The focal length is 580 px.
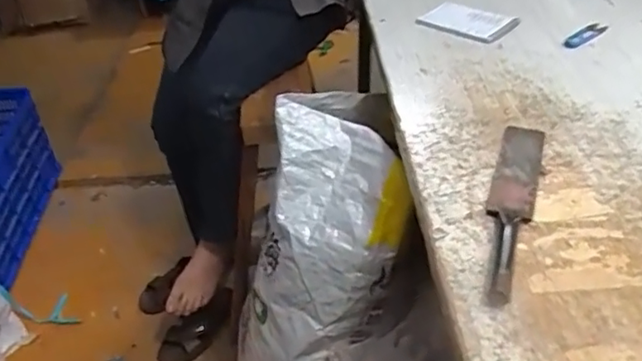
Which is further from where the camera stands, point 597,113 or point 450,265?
point 597,113

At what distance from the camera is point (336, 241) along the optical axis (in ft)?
2.801

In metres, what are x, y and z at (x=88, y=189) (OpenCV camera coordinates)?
(-0.814, 0.030, 2.020)

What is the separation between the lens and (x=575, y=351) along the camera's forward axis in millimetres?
494

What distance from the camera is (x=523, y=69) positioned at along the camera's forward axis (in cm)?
90.4

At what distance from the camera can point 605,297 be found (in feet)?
1.779

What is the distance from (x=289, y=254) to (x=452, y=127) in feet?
1.034

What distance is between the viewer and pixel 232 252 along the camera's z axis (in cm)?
150.8

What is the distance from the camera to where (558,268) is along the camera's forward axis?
0.573m

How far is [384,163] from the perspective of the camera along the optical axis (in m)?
0.849

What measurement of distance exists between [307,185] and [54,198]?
53.55 inches

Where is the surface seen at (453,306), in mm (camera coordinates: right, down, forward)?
(123, 117, 536)

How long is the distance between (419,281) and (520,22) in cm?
51.2

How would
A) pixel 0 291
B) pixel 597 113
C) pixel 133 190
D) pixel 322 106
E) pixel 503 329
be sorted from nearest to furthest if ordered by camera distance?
1. pixel 503 329
2. pixel 597 113
3. pixel 322 106
4. pixel 0 291
5. pixel 133 190

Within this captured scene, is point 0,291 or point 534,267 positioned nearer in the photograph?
point 534,267

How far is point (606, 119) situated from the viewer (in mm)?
791

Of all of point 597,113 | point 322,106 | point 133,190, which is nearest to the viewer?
point 597,113

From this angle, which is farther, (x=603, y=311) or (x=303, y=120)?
(x=303, y=120)

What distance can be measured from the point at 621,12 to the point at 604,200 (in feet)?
1.995

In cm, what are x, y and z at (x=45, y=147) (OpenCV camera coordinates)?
(-96.5, -11.4, 202.0)

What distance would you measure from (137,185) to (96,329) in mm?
687

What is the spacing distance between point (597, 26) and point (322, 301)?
69.0cm

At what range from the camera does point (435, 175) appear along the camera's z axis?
2.278ft
